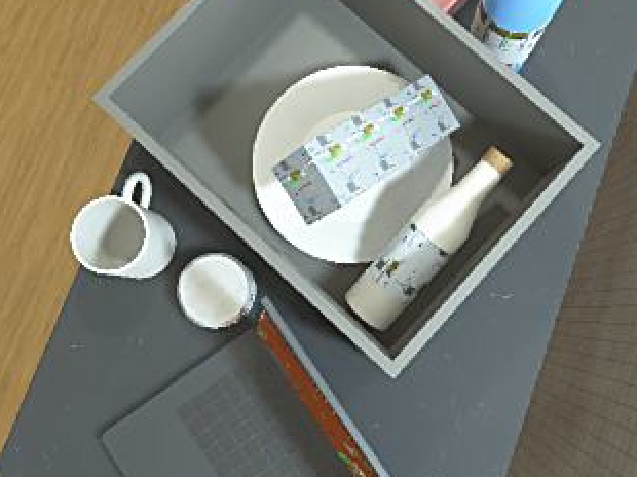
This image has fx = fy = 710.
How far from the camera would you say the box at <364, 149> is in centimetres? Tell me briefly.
About 70.0 cm from the camera.
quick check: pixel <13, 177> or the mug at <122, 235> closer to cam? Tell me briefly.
The mug at <122, 235>.
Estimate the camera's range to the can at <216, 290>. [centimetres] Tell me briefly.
Looks like 82.0 cm.
